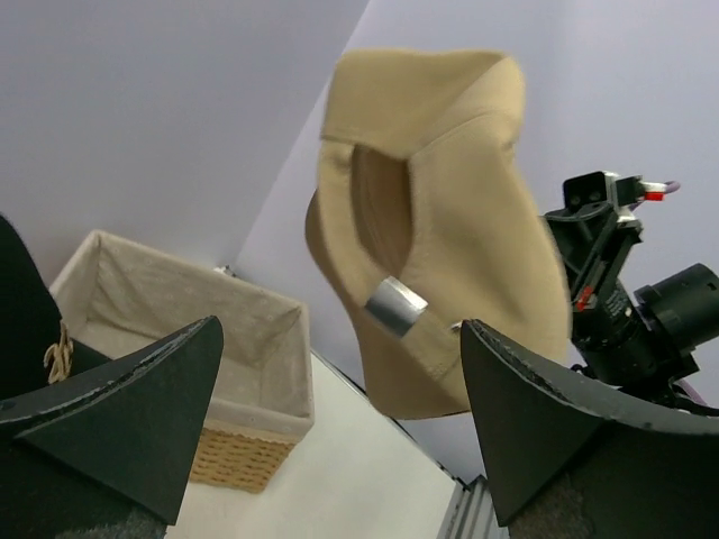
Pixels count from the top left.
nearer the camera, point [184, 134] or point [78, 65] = point [78, 65]
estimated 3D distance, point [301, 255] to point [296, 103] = 324 mm
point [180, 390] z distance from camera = 114 mm
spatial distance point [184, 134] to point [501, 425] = 678 mm
